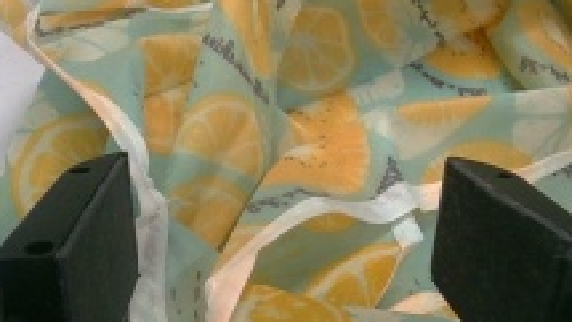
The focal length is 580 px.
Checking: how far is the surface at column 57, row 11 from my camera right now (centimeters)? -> 16.7 centimeters.
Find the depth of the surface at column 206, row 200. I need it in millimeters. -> 148 millimeters.
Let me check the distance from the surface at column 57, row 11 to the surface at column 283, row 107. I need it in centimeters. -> 8.4 centimeters.
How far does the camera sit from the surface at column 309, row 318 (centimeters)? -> 12.7 centimeters.
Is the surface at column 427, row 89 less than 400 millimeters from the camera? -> Yes.
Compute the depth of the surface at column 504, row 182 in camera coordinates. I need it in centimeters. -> 9.9 centimeters.
